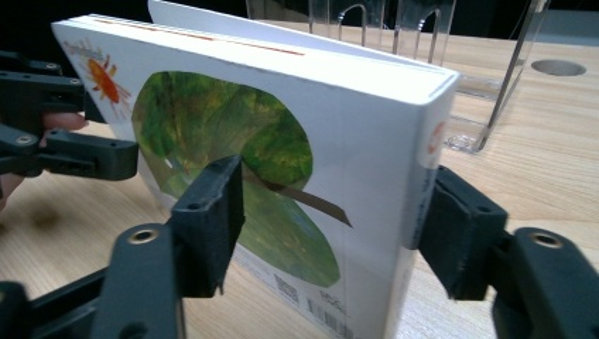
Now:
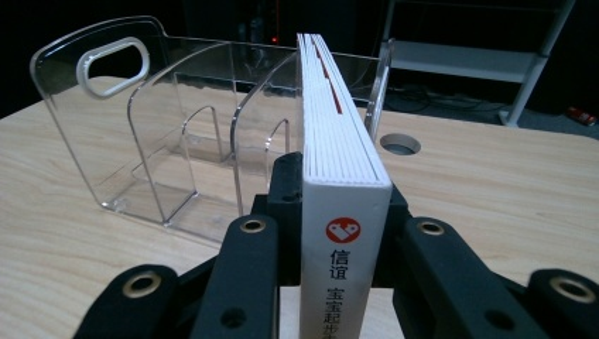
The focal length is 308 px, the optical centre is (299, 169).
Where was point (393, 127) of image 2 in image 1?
[550, 55]
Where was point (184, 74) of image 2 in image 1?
out of view
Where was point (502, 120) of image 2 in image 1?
out of view
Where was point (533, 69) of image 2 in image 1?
out of view
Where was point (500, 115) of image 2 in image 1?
out of view
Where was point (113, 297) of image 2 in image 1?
on the gripper
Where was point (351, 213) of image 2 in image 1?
moved
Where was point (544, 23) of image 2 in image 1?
out of view
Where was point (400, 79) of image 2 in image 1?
hidden
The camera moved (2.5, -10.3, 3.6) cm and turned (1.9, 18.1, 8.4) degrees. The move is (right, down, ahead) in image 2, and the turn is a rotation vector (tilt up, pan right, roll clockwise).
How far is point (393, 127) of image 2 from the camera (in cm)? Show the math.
Same point in image 1: (550, 55)
Lens distortion: small
Corrected for the turn = (550, 55) rotated by (-1.9, -18.1, -8.4) degrees = (402, 61)
Parallax in y = 61 - 127 = -66 px
Pixels from centre = 61 - 169 = -108 px
Depth = (focal length * move down - pixels from centre * move ahead) / parallax = (308 * (-10.3) - (-108) * 3.6) / (-66) = (-3172.4 - (-388.8)) / (-66) = -2783.6 / (-66) = 42.2 cm
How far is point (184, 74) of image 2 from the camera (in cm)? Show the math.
Same point in image 1: out of view, so can't triangulate
Depth by eye ~ 25.4 cm
